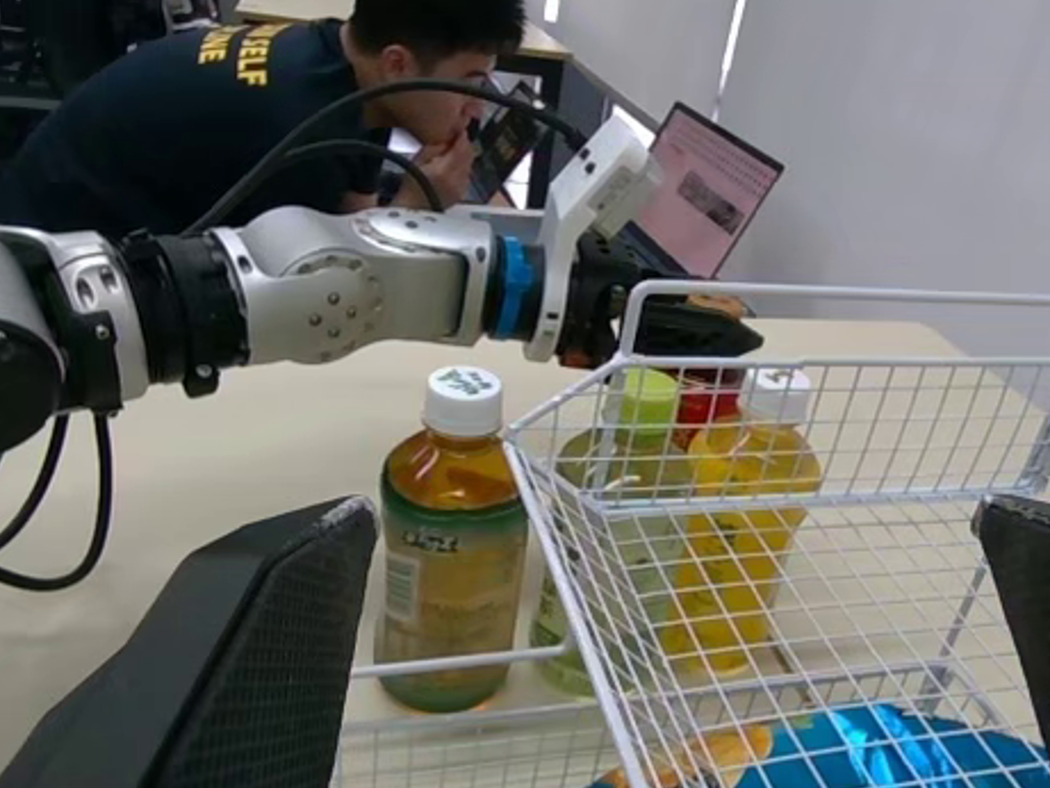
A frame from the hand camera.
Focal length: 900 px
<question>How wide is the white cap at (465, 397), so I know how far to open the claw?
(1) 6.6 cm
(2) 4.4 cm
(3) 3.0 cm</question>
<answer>3</answer>
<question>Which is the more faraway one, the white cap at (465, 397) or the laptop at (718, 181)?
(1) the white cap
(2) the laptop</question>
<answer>2</answer>
